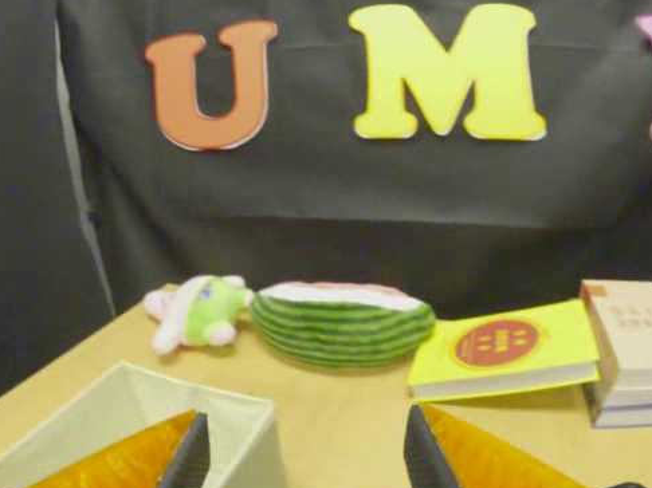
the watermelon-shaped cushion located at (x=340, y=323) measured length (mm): 281
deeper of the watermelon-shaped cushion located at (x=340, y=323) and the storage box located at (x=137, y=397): watermelon-shaped cushion
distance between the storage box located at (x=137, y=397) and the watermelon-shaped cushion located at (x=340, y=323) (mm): 305
